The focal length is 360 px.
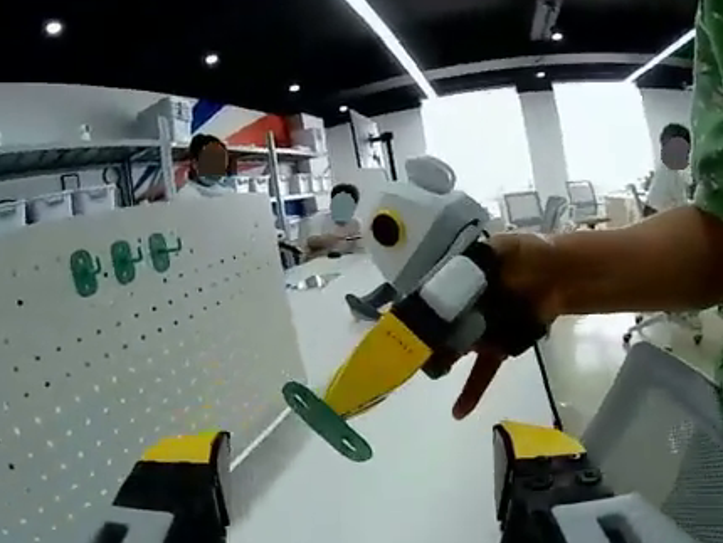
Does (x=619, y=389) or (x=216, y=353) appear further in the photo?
(x=216, y=353)

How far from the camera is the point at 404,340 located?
0.146 meters

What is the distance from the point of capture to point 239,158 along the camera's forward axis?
3692 mm

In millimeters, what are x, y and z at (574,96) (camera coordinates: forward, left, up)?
(4551, -3501, 2839)

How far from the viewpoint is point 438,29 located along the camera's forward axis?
3483 millimetres

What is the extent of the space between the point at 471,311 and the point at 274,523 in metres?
0.349

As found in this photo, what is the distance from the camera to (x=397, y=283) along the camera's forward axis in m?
0.247

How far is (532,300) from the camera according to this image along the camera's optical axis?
0.223 metres

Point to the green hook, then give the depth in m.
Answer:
(327,422), 0.128 m

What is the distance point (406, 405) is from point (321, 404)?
0.466 metres

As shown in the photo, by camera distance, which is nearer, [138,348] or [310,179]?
[138,348]

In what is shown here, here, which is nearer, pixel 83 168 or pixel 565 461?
pixel 565 461

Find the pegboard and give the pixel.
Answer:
[61,409]

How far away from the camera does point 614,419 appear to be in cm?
28.3

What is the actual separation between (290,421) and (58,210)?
2.069m

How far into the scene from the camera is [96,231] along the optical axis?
11.15 inches

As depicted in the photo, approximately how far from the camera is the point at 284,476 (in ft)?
1.363

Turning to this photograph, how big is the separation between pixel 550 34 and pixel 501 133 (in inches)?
75.70

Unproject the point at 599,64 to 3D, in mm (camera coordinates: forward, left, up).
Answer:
(4002, -3815, 3264)
